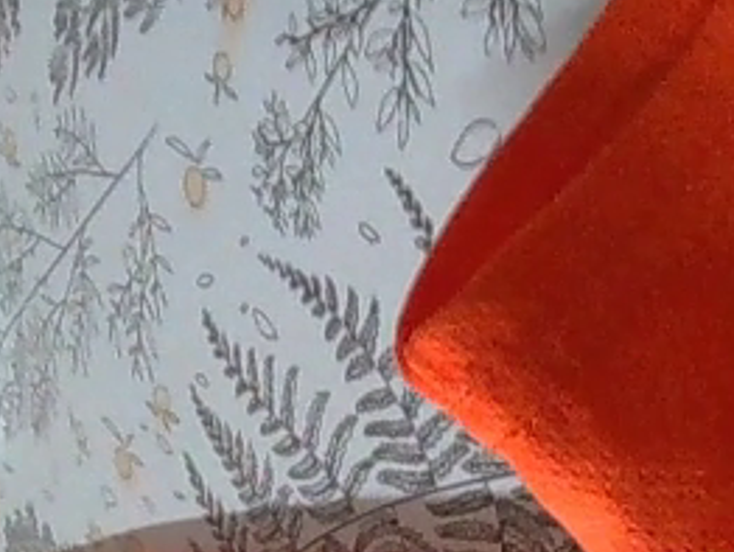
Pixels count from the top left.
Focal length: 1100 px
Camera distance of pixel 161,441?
25.4 centimetres

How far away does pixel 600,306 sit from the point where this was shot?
11.6 centimetres

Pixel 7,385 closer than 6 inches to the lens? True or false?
False

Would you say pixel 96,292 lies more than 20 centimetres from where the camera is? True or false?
True

